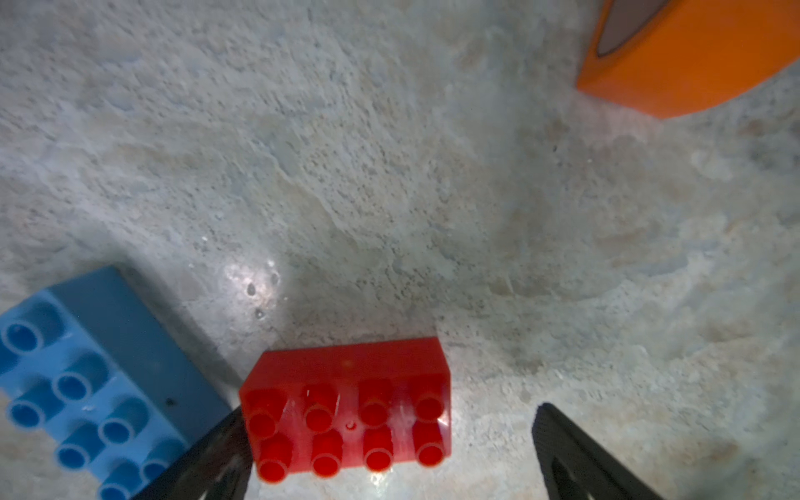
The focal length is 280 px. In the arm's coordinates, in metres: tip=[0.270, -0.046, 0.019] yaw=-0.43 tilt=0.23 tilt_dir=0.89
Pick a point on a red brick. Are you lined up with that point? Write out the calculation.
Red brick: at (346, 406)
Going straight down, the gripper lands at: (395, 414)
Error right in the picture ≈ -0.015 m
Error up in the picture ≈ 0.009 m
Picture right, in the arm's axes = (cos(yaw), sin(yaw)) = (cos(-0.43), sin(-0.43)) = (0.909, -0.417)
Picture up, in the arm's axes = (-sin(yaw), cos(yaw)) = (0.417, 0.909)
Move = error right · picture right + error up · picture up = -0.015 · (0.909, -0.417) + 0.009 · (0.417, 0.909) = (-0.010, 0.014) m
Target = tip + move = (0.270, -0.046) + (-0.010, 0.014) = (0.260, -0.032) m
Distance to move = √((-0.010)² + 0.014²) = 0.017 m
Lined up (within 0.02 m)? 0.017 < 0.02, so yes
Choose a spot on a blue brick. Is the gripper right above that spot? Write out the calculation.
Blue brick: at (99, 390)
Going straight down, the gripper lands at: (395, 414)
Error right in the picture ≈ -0.086 m
Error up in the picture ≈ 0.018 m
Picture right, in the arm's axes = (cos(yaw), sin(yaw)) = (cos(-0.43), sin(-0.43)) = (0.909, -0.417)
Picture up, in the arm's axes = (-sin(yaw), cos(yaw)) = (0.417, 0.909)
Move = error right · picture right + error up · picture up = -0.086 · (0.909, -0.417) + 0.018 · (0.417, 0.909) = (-0.071, 0.052) m
Target = tip + move = (0.270, -0.046) + (-0.071, 0.052) = (0.199, 0.006) m
Distance to move = √((-0.071)² + 0.052²) = 0.088 m
Lined up (within 0.02 m)? 0.088 ≥ 0.02, so no
